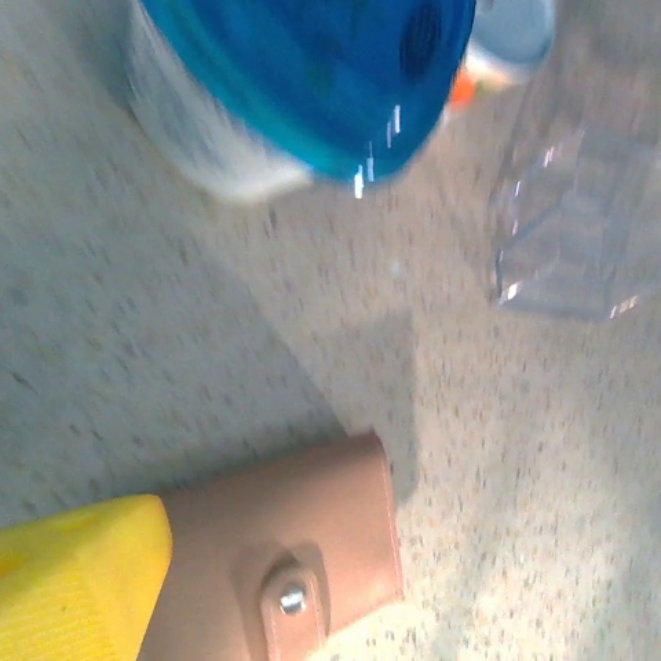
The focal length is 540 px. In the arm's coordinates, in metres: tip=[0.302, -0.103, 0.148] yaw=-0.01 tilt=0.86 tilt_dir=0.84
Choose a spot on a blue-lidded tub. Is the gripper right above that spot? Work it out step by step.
Blue-lidded tub: pixel (265, 95)
Going straight down, the gripper lands at: (198, 458)
Error right in the picture ≈ -0.017 m (measured parallel to the ground, though from here the point appears right of the landing spot)
Error up in the picture ≈ 0.092 m
Picture right, in the arm's axes = (cos(yaw), sin(yaw)) = (cos(-0.01), sin(-0.01)) = (1.000, -0.010)
Picture up, in the arm's axes = (-sin(yaw), cos(yaw)) = (0.010, 1.000)
Move = error right * picture right + error up * picture up = -0.017 * (1.000, -0.010) + 0.092 * (0.010, 1.000) = (-0.016, 0.092) m
New position = tip + move = (0.302, -0.103) + (-0.016, 0.092) = (0.286, -0.011) m
Length of the move = sqrt((-0.016)^2 + 0.092^2) = 0.093 m
Lined up (within 0.02 m)? 0.093 >= 0.02, so no
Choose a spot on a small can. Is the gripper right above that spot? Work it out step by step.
Small can: pixel (512, 30)
Going straight down, the gripper lands at: (198, 458)
Error right in the picture ≈ 0.105 m
Error up in the picture ≈ 0.183 m
Picture right, in the arm's axes = (cos(yaw), sin(yaw)) = (cos(-0.01), sin(-0.01)) = (1.000, -0.010)
Picture up, in the arm's axes = (-sin(yaw), cos(yaw)) = (0.010, 1.000)
Move = error right * picture right + error up * picture up = 0.105 * (1.000, -0.010) + 0.183 * (0.010, 1.000) = (0.107, 0.182) m
New position = tip + move = (0.302, -0.103) + (0.107, 0.182) = (0.409, 0.079) m
Length of the move = sqrt(0.107^2 + 0.182^2) = 0.211 m
Lined up (within 0.02 m)? 0.211 >= 0.02, so no
